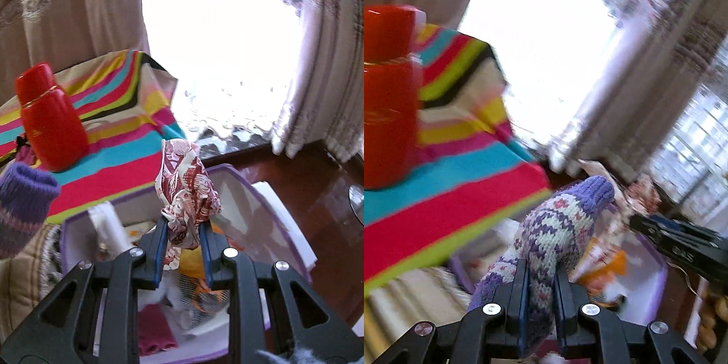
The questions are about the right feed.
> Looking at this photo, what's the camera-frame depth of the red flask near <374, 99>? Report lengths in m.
Roughly 0.170 m.
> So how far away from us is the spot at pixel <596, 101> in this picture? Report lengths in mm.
Roughly 1086 mm.
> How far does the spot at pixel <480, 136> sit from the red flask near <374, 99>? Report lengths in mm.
Roughly 248 mm.
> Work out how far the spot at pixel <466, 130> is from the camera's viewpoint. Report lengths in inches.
Roughly 16.3 in.
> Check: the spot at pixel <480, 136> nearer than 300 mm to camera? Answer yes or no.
No.
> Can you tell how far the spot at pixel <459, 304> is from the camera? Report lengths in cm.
Roughly 16.2 cm.
